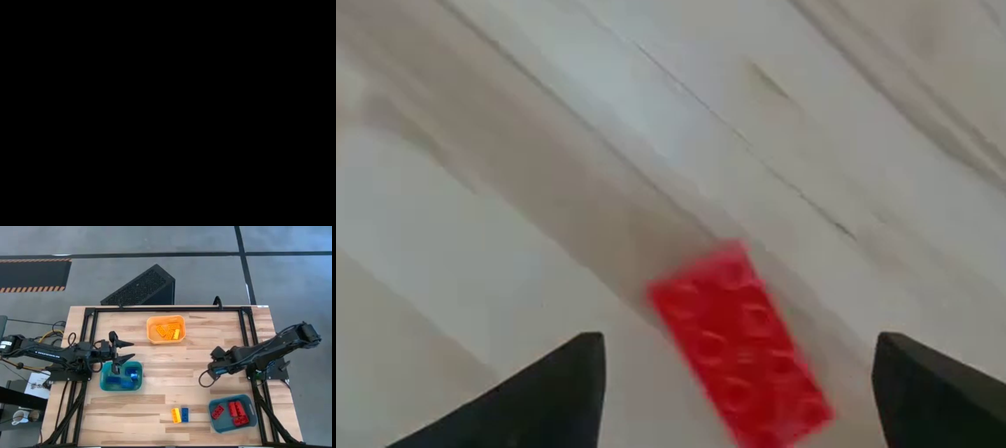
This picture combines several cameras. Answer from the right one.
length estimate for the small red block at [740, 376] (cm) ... 6.3
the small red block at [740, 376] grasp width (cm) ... 3.0
